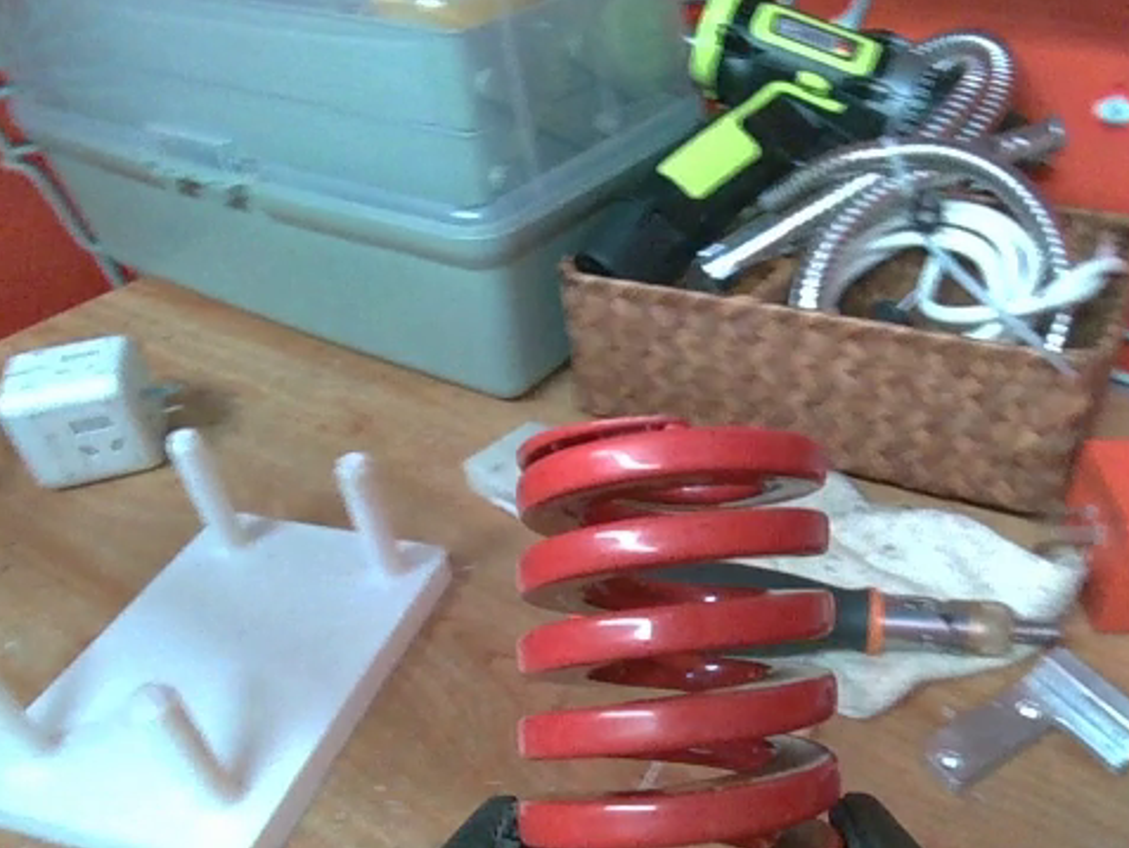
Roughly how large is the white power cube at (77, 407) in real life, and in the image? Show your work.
Actual span ~ 7.1 cm
Edge pixels: (65, 346), (93, 481)
Apparent span = sqrt((93 - 65)**2 + (481 - 346)**2) = 138 px
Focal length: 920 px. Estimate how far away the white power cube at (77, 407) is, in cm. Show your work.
Distance = focal length * actual span / apparent span = 920 * 7.1 / 138 = 47.3 cm
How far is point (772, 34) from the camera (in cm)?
47.6
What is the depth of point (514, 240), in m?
0.45
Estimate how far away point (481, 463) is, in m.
0.45
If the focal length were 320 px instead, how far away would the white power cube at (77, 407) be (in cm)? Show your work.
Distance = focal length * actual span / apparent span = 320 * 7.1 / 138 = 16.5 cm
